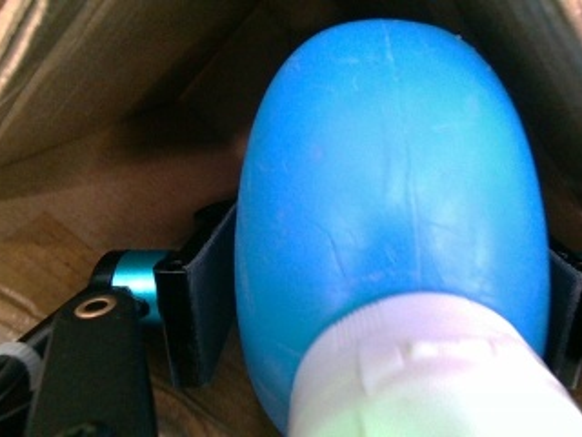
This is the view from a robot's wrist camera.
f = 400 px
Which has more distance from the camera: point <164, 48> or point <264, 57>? point <264, 57>
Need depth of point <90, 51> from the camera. approx. 7.1 centimeters
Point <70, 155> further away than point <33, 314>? yes
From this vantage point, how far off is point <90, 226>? approx. 9.2 centimeters
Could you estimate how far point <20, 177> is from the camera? approx. 8.5 centimeters
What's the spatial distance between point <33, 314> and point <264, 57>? approx. 16.2 centimeters
